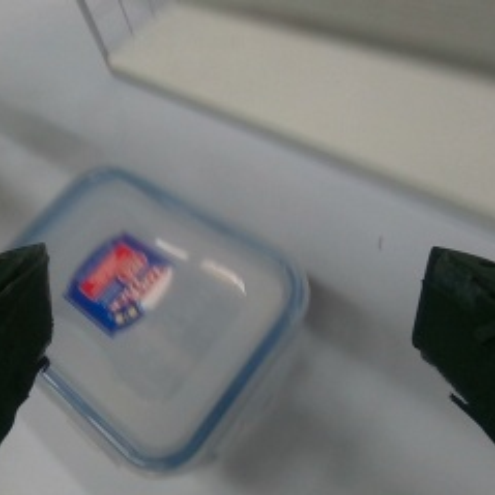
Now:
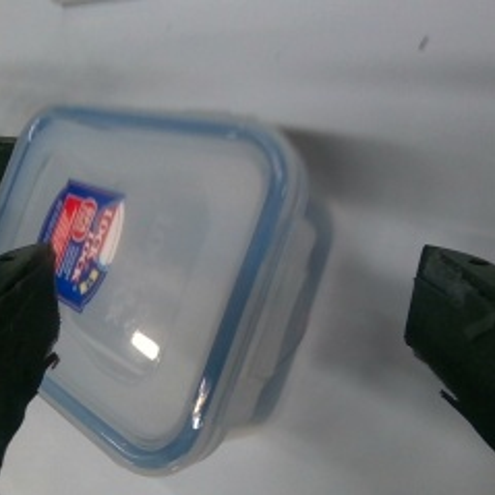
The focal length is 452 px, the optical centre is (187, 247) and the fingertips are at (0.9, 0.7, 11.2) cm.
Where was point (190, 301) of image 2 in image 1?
[211, 358]
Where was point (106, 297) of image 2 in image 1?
[141, 334]
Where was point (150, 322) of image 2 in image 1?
[174, 363]
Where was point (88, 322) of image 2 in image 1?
[117, 348]
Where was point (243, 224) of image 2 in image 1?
[265, 319]
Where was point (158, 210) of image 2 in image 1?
[201, 286]
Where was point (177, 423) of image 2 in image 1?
[178, 442]
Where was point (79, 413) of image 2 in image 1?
[86, 416]
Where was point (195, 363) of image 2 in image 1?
[205, 403]
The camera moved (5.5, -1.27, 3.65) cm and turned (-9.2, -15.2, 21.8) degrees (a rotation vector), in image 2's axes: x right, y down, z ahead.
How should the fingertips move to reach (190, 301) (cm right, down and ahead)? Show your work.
Match in image 1: (211, 358)
Lens distortion: small
Without the rotation = (211, 358) rotated by (9.2, 15.2, -21.8) degrees = (359, 248)
Shift in x = 359 - 190 = 169 px
Pixels from centre = 359 - 187 = 172 px
Depth = (focal length * move right - pixels from centre * move ahead) / shift = (452 * 5.5 - 172 * 3.65) / 169 = (2486 - 627.8) / 169 = 1858.2 / 169 = 11.0 cm
Right of the camera = (x - centre x) * depth / focal length = (190 - 187) * 11.0 / 452 = 0.1 cm
Down from the camera = (y - centre y) * depth / focal length = (301 - 247) * 11.0 / 452 = 1.3 cm
Offset = (right, down, depth) - fingertips = (0.1, 1.3, 11.0) - (0.9, 0.7, 11.2) = (-0.8, 0.6, -0.2) cm
Between the fingers? yes
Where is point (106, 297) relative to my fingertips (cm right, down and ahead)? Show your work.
Match in image 1: (141, 334)
Lens distortion: small
Without the rotation = (141, 334) rotated by (9.2, 15.2, -21.8) degrees = (281, 251)
Shift in x = 281 - 106 = 175 px
Pixels from centre = 281 - 187 = 94 px
Depth = (focal length * move right - pixels from centre * move ahead) / shift = (452 * 5.5 - 94 * 3.65) / 175 = (2486 - 343.1) / 175 = 2142.9 / 175 = 12.2 cm
Right of the camera = (x - centre x) * depth / focal length = (106 - 187) * 12.2 / 452 = -2.2 cm
Down from the camera = (y - centre y) * depth / focal length = (297 - 247) * 12.2 / 452 = 1.3 cm
Offset = (right, down, depth) - fingertips = (-2.2, 1.3, 12.2) - (0.9, 0.7, 11.2) = (-3.1, 0.6, 1.0) cm
Between the fingers? maybe
